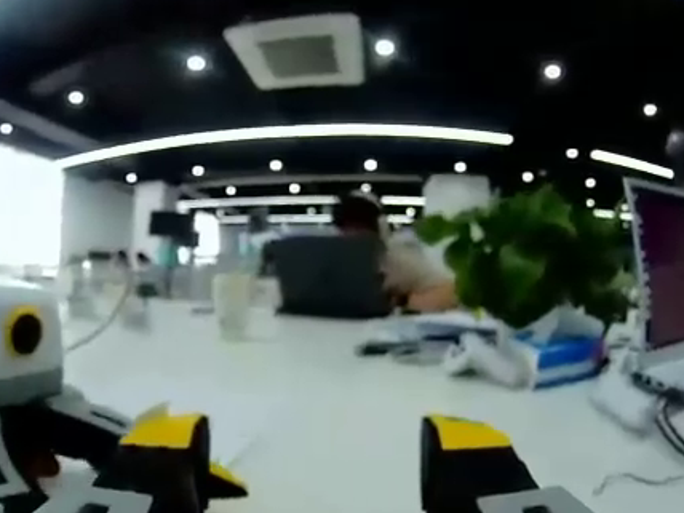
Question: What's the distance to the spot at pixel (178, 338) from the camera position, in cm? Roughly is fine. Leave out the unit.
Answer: 60

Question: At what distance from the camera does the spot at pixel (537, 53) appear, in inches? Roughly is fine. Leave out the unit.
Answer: 96

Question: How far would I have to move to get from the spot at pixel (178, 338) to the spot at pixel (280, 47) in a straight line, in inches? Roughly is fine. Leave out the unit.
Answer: 103

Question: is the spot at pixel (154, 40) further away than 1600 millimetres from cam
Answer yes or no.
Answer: Yes

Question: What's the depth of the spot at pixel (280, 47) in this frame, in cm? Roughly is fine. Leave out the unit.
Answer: 239

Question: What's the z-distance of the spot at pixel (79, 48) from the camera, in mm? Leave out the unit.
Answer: 2044

